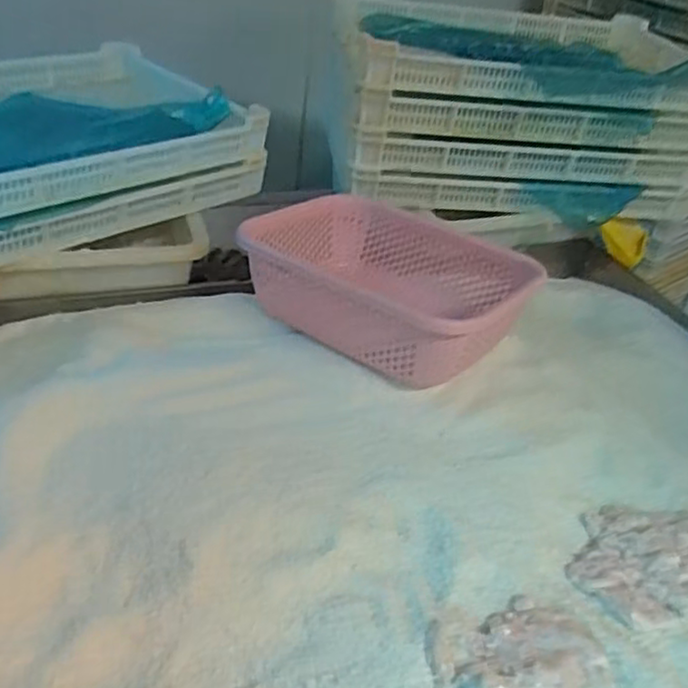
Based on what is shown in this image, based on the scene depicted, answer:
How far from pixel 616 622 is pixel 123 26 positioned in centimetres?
72.8

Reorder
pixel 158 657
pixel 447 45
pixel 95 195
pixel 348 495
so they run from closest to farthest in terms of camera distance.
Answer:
pixel 158 657 < pixel 348 495 < pixel 95 195 < pixel 447 45

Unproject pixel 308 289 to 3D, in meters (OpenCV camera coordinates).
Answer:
(-0.034, -0.052, 0.653)

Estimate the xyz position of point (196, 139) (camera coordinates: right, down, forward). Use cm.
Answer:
(-14.3, -19.8, 66.2)

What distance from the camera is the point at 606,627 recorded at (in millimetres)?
520

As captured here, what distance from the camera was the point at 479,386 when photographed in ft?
2.24

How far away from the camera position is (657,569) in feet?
1.85

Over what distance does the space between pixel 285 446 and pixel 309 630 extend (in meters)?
0.16

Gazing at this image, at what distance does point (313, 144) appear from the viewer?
0.97m

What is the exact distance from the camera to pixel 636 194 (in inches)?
32.02

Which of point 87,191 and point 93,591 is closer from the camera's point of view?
point 93,591

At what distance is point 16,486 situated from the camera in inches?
22.16

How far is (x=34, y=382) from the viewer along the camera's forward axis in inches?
24.26

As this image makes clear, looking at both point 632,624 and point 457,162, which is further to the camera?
point 457,162

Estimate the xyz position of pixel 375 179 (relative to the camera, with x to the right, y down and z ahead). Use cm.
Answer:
(3.5, -18.4, 76.5)

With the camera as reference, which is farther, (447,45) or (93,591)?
(447,45)

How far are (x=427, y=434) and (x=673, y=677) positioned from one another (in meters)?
0.26

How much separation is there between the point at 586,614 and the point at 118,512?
1.231ft

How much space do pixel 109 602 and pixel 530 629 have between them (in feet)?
1.03

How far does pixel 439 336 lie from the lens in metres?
0.61

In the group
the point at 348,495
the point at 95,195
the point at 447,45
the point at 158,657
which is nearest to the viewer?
the point at 158,657

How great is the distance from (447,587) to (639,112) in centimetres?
53.8

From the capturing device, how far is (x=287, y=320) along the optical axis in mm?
700
